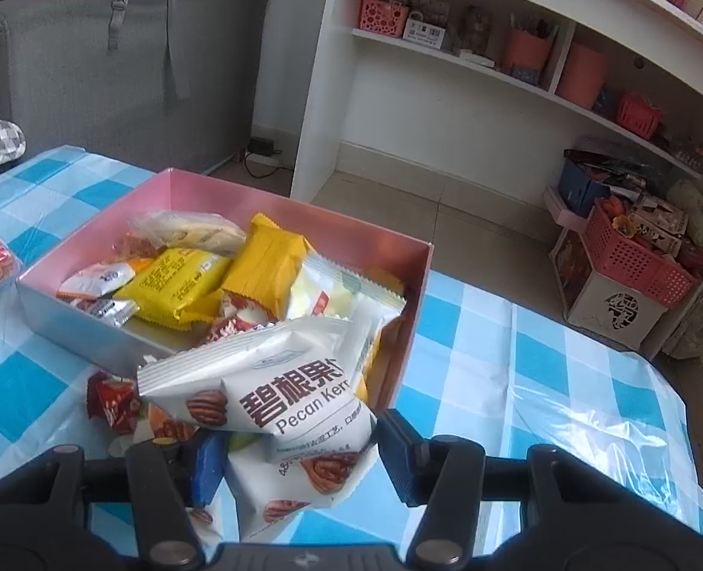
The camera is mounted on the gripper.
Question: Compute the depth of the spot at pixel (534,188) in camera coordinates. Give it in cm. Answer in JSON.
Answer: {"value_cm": 122.8}

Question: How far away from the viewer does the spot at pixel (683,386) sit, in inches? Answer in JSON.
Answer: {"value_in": 34.1}

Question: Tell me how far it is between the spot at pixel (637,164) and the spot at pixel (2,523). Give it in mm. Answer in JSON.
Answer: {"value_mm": 1269}

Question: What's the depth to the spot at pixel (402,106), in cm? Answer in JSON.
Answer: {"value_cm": 118.7}

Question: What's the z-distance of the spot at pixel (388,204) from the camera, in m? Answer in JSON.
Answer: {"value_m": 1.225}

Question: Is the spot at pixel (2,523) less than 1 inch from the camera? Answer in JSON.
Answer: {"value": false}

